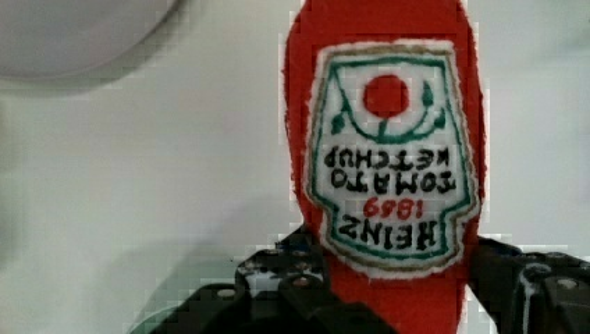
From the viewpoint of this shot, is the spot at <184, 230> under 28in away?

yes

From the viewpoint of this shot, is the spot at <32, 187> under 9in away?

no

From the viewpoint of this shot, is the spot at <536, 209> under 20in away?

yes

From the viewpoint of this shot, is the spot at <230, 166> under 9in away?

no

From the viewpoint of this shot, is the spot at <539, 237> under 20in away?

yes

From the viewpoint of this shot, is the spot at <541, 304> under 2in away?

no

